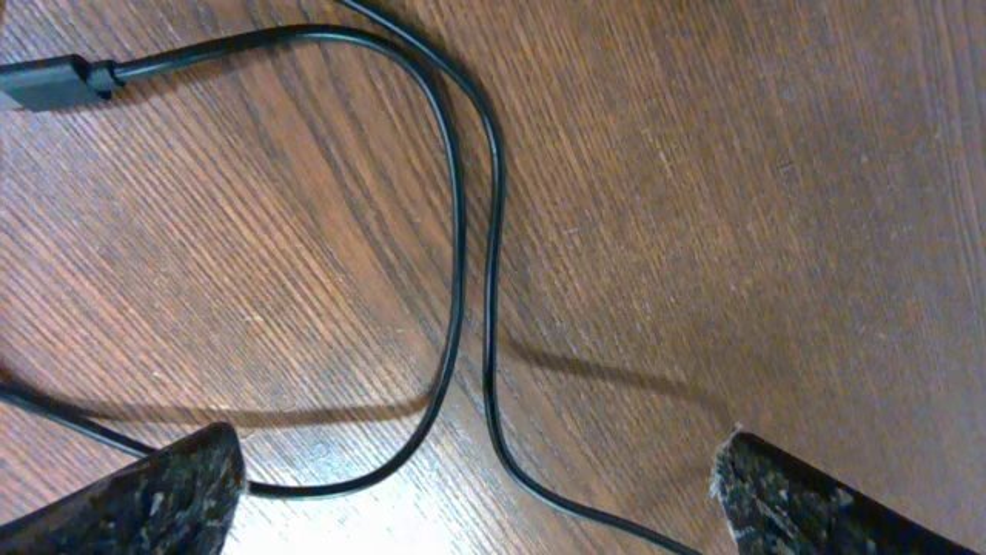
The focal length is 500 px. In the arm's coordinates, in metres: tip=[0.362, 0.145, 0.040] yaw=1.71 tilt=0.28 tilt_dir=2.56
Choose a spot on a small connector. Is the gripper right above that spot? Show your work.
Small connector: at (53, 84)
Spot straight below the gripper: (457, 355)
Error right in the image ≈ -0.085 m
Error up in the image ≈ 0.069 m
Image right, in the arm's axes = (cos(yaw), sin(yaw)) = (cos(1.71), sin(1.71)) = (-0.139, 0.990)
Image up, in the arm's axes = (-sin(yaw), cos(yaw)) = (-0.990, -0.139)
Move = error right · image right + error up · image up = -0.085 · (-0.139, 0.990) + 0.069 · (-0.990, -0.139) = (-0.056, -0.094) m
Goal = tip + move = (0.362, 0.145) + (-0.056, -0.094) = (0.306, 0.051) m
Length of the move = √((-0.056)² + (-0.094)²) = 0.109 m
Lined up (within 0.02 m)? 0.109 ≥ 0.02, so no
